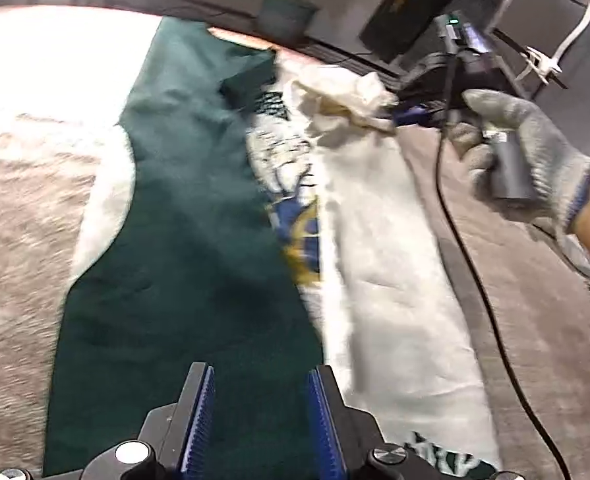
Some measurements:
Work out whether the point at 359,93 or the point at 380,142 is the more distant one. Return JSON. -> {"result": "point at 359,93"}
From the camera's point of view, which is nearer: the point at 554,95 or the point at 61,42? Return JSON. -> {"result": "point at 61,42"}
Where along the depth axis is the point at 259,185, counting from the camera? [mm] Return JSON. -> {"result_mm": 268}
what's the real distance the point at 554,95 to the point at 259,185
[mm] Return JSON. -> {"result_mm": 1750}
